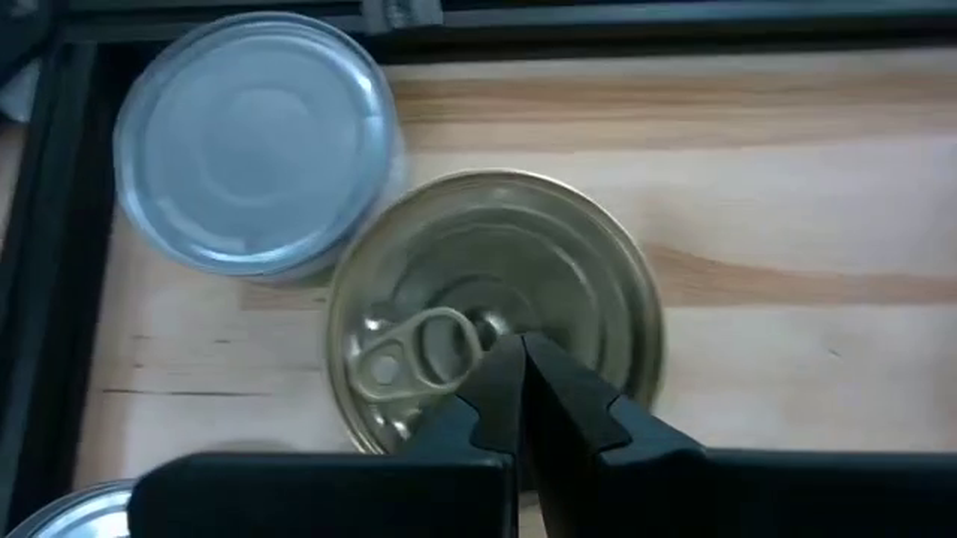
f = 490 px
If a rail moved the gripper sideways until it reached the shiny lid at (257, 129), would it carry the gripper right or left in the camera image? left
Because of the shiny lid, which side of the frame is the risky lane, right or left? left
